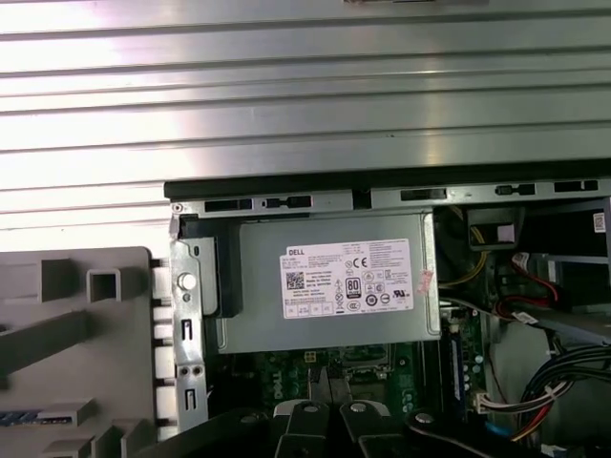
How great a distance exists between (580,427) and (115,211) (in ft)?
1.718

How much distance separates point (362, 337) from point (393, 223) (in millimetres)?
70

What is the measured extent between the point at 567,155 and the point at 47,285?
0.528 m

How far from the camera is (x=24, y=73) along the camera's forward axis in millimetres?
382

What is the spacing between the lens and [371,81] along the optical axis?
0.391 meters

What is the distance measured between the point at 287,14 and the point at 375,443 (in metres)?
0.411

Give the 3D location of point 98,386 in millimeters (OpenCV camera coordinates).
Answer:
(-204, 151, 368)

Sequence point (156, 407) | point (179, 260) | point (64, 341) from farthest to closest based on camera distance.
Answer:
point (156, 407)
point (64, 341)
point (179, 260)

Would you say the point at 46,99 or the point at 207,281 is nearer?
the point at 207,281

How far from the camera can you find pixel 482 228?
0.232 metres

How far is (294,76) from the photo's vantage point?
389 mm

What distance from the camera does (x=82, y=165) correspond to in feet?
1.247

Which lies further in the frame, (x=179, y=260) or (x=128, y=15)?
(x=128, y=15)

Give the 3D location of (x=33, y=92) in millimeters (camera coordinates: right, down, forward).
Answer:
(-278, -145, 382)

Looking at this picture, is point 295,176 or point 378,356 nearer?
point 295,176

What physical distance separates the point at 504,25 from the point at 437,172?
29.1 centimetres

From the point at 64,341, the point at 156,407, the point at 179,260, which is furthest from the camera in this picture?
the point at 156,407

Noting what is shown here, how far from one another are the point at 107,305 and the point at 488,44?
475mm

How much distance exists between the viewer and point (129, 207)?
1.248 ft

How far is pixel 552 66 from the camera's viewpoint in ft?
1.298

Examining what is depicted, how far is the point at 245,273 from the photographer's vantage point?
0.223m

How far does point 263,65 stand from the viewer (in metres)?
0.388

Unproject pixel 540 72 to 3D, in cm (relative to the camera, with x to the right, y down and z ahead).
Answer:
(24.9, -17.0, 39.5)
